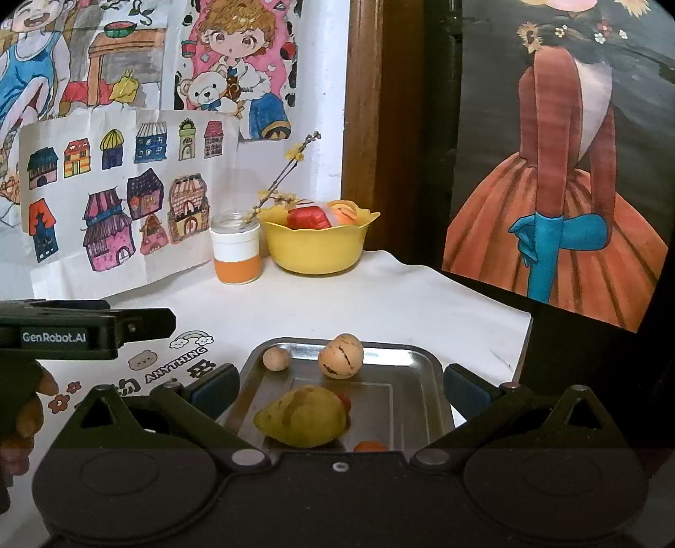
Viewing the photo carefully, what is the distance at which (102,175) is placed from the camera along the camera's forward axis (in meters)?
0.306

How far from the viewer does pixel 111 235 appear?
348mm

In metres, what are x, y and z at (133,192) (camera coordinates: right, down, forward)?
(-0.285, -0.136, 0.351)

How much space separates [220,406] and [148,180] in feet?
1.295

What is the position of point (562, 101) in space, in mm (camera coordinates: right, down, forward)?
(496, -424, 476)

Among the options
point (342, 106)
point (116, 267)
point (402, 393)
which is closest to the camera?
point (402, 393)

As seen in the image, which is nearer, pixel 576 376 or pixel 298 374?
pixel 298 374

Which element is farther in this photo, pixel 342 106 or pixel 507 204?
pixel 507 204

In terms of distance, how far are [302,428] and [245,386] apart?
9.8cm

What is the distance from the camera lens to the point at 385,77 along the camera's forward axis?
1.706 feet

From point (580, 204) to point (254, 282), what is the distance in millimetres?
715

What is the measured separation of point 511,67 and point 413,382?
717 millimetres

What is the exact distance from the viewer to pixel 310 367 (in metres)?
0.334

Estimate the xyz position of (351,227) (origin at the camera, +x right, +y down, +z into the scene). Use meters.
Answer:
(0.016, -0.098, 0.480)

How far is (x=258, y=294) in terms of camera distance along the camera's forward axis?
48.2 centimetres

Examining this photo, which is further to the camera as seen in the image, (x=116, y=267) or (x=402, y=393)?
(x=116, y=267)

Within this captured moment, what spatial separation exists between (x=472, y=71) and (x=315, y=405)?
770mm

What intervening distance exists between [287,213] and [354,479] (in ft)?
2.012

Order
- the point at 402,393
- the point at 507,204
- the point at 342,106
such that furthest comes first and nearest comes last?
1. the point at 507,204
2. the point at 342,106
3. the point at 402,393

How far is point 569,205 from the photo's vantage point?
1.849ft

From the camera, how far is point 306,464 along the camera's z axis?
0.053 meters

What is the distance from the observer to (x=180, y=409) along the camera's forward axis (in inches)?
2.76

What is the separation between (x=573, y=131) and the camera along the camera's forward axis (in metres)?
0.490
